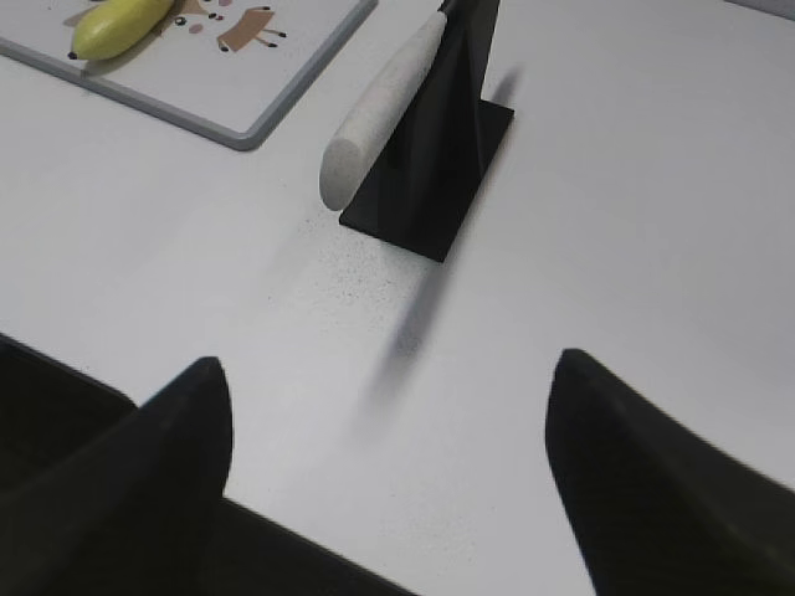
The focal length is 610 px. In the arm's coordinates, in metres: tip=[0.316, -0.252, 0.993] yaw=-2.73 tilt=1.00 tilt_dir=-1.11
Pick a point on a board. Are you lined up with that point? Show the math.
Board: pixel (225, 67)
Spot straight below the gripper: (419, 562)
Offset right in the picture ≈ -0.142 m
Offset up in the picture ≈ 0.360 m
Picture right, in the arm's axes = (cos(yaw), sin(yaw)) = (cos(-2.73), sin(-2.73)) = (-0.916, -0.400)
Picture up, in the arm's axes = (-sin(yaw), cos(yaw)) = (0.400, -0.916)
Move = offset right * picture right + offset up * picture up = -0.142 * (-0.916, -0.400) + 0.360 * (0.400, -0.916) = (0.274, -0.273) m
Goal = tip + move = (0.316, -0.252) + (0.274, -0.273) = (0.590, -0.525) m
Distance to move = sqrt(0.274^2 + (-0.273)^2) = 0.387 m
Lined up (within 0.02 m)? 0.387 >= 0.02, so no
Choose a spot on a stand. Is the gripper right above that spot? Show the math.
Stand: pixel (417, 191)
Spot straight below the gripper: (419, 562)
Offset right in the picture ≈ 0.007 m
Offset up in the picture ≈ 0.205 m
Picture right, in the arm's axes = (cos(yaw), sin(yaw)) = (cos(-2.73), sin(-2.73)) = (-0.916, -0.400)
Picture up, in the arm's axes = (-sin(yaw), cos(yaw)) = (0.400, -0.916)
Move = offset right * picture right + offset up * picture up = 0.007 * (-0.916, -0.400) + 0.205 * (0.400, -0.916) = (0.076, -0.191) m
Goal = tip + move = (0.316, -0.252) + (0.076, -0.191) = (0.392, -0.443) m
Distance to move = sqrt(0.076^2 + (-0.191)^2) = 0.206 m
Lined up (within 0.02 m)? 0.206 >= 0.02, so no
